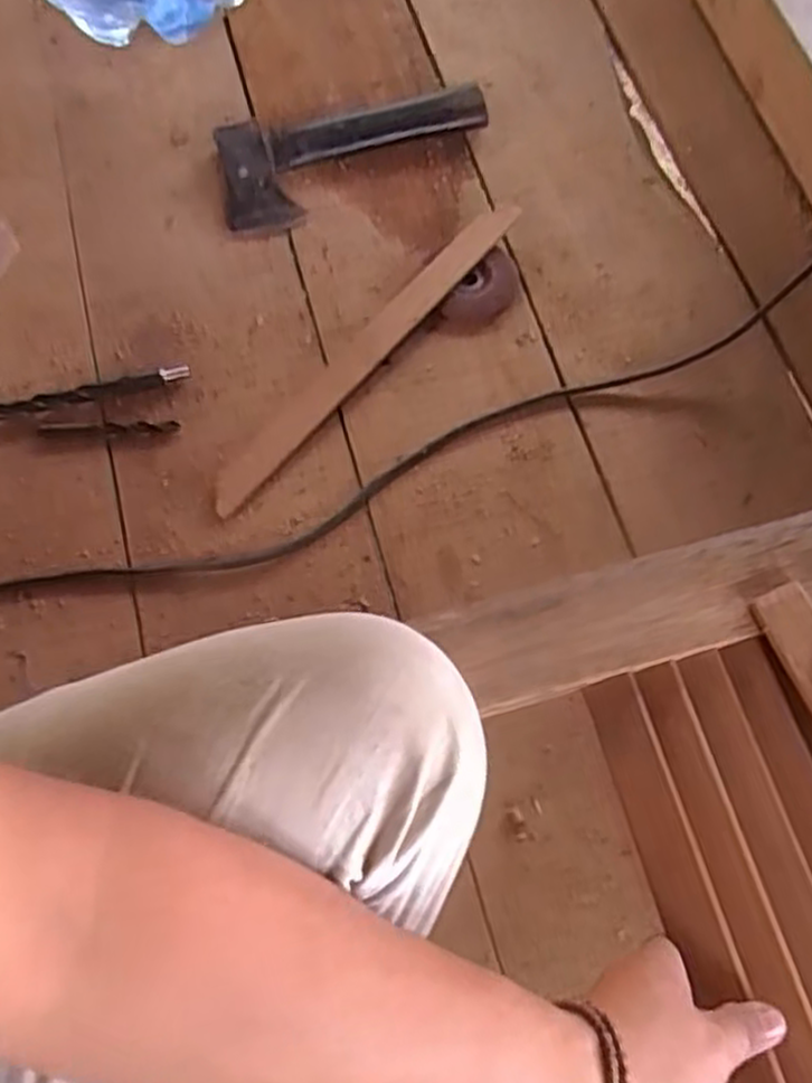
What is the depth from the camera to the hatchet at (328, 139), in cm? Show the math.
Edge pixels: (219, 167), (488, 122)
Real size across the view ≈ 26.0 cm
Size in pixels = √((488 − 219)² + (167 − 122)²) = 273 px
Focal length ≈ 840 px
Depth = focal length × real size / size in pixels = 840 × 26.0 / 273 = 80.0 cm
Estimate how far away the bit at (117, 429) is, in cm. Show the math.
Edge pixels: (36, 428), (180, 427)
Real size across the view ≈ 11.8 cm
Size in pixels = √((180 − 36)² + (428 − 427)²) = 144 px
Depth = focal length × real size / size in pixels = 840 × 11.8 / 144 = 68.8 cm
